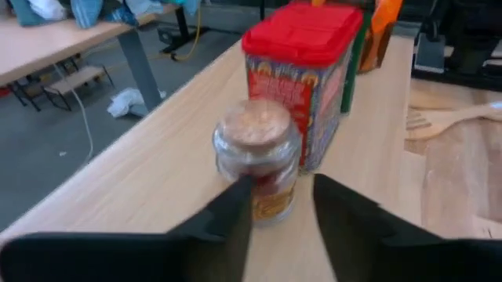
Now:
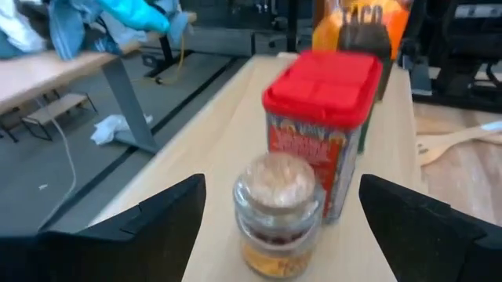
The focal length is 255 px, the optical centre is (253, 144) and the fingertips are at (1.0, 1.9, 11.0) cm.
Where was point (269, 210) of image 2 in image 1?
[244, 147]
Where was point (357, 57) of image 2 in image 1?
[338, 9]
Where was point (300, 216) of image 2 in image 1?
[273, 155]
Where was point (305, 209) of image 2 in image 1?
[279, 149]
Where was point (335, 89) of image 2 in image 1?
[309, 32]
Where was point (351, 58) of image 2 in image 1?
[332, 9]
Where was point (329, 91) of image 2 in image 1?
[303, 34]
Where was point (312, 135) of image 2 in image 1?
[286, 76]
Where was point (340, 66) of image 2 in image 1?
[318, 15]
